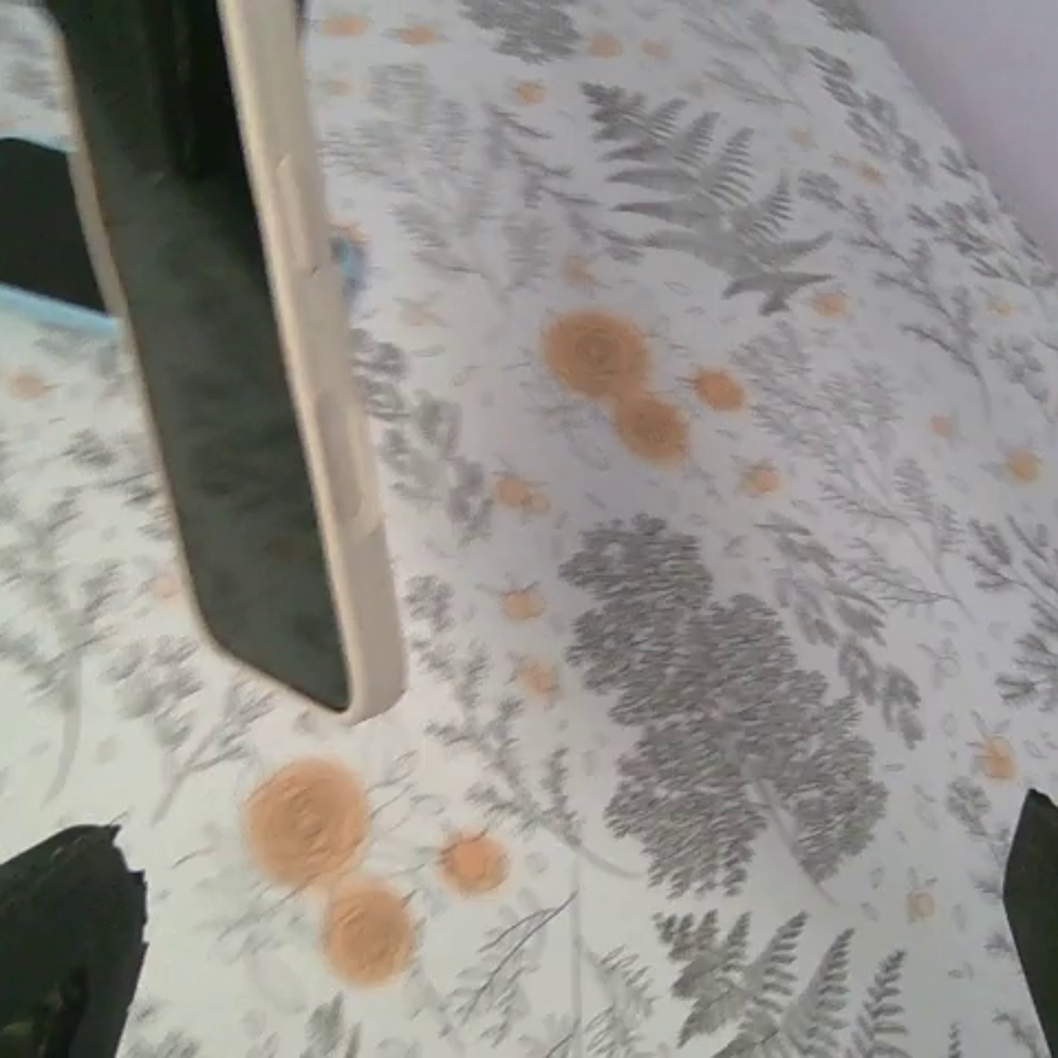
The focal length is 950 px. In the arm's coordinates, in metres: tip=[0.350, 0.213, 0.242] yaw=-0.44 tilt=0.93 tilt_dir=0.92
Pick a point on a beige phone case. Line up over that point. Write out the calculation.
Beige phone case: at (305, 369)
Spot straight below the gripper: (406, 962)
Offset right in the picture ≈ -0.039 m
Offset up in the picture ≈ 0.081 m
Picture right, in the arm's axes = (cos(yaw), sin(yaw)) = (cos(-0.44), sin(-0.44)) = (0.905, -0.426)
Picture up, in the arm's axes = (-sin(yaw), cos(yaw)) = (0.426, 0.905)
Move = offset right × picture right + offset up × picture up = -0.039 × (0.905, -0.426) + 0.081 × (0.426, 0.905) = (-0.001, 0.090) m
New position = tip + move = (0.350, 0.213) + (-0.001, 0.090) = (0.349, 0.303) m
Length of the move = √((-0.001)² + 0.090²) = 0.090 m
Lined up before moving (within 0.02 m)? 0.090 ≥ 0.02, so no
